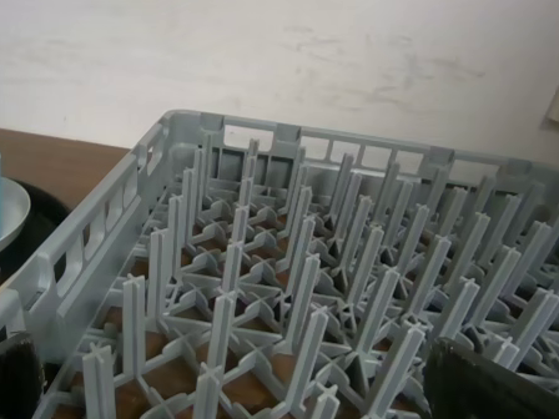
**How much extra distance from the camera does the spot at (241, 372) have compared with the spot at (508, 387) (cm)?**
20.4 cm

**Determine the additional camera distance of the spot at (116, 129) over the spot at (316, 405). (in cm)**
42.8 cm

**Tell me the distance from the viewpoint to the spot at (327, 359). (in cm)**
29.5 cm

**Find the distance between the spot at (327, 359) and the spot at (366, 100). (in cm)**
40.1 cm

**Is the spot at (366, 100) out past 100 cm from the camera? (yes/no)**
no

